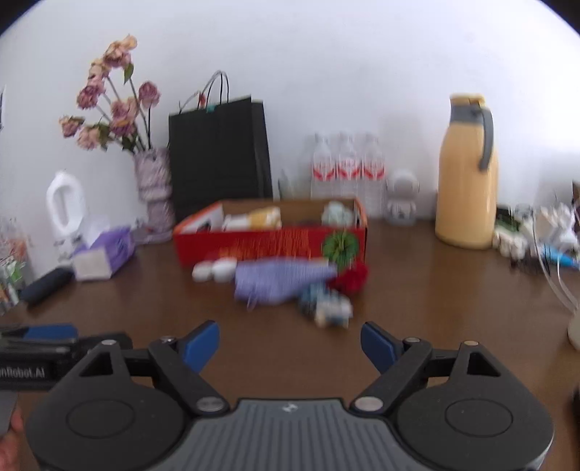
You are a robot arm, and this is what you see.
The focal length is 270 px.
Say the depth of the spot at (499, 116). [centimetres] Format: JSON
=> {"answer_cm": 50.3}
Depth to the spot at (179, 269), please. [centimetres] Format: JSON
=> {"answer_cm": 45.7}
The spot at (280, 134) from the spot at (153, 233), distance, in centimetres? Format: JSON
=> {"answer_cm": 43.4}
